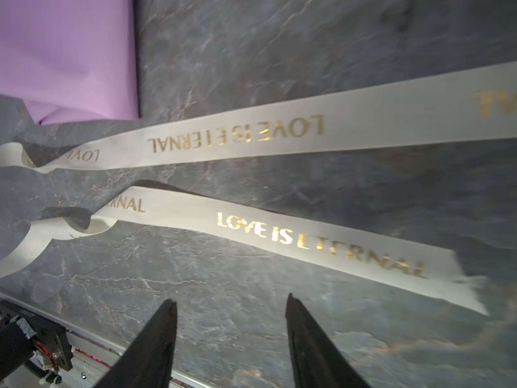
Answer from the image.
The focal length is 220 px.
From the camera's view, does putting your hand on the right side of the lilac paper cone located at column 52, row 53 and pushing move the lilac paper cone located at column 52, row 53 toward the cream lettered ribbon located at column 479, row 104?
=> No
If the cream lettered ribbon located at column 479, row 104 were moved to the opposite side of the gripper, would it then be to the right of the gripper from the camera's view?
=> No
From the camera's perspective, if the gripper moves sideways to knock the lilac paper cone located at column 52, row 53 aside, is the gripper side farthest from the lilac paper cone located at column 52, row 53 its right or left?
=> Right
